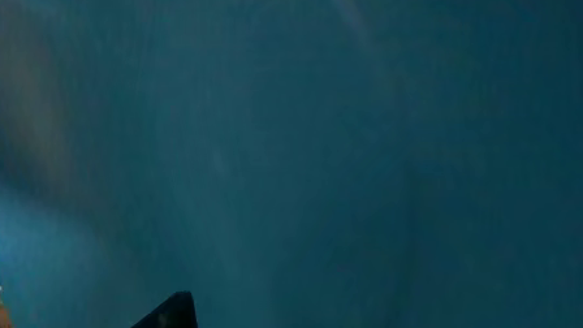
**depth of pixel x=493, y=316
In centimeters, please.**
7.7 cm.

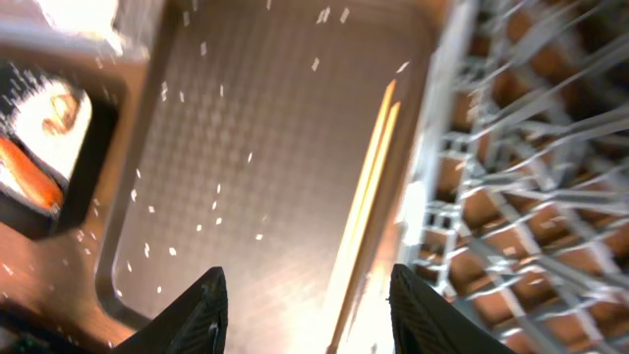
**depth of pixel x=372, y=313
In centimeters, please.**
29.7 cm.

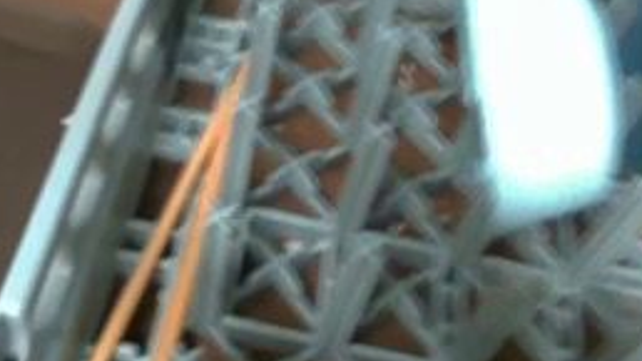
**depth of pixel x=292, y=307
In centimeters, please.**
35.1 cm.

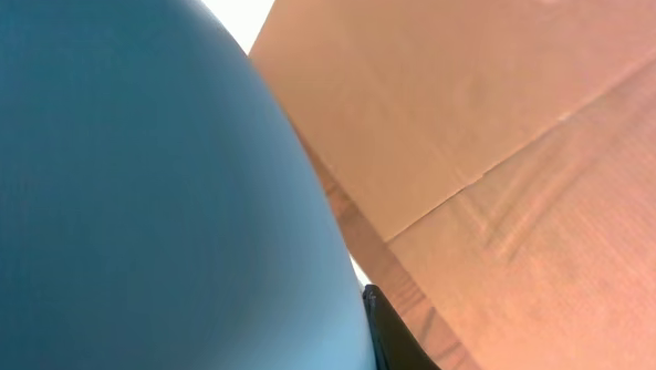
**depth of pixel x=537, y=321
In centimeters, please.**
46.8 cm.

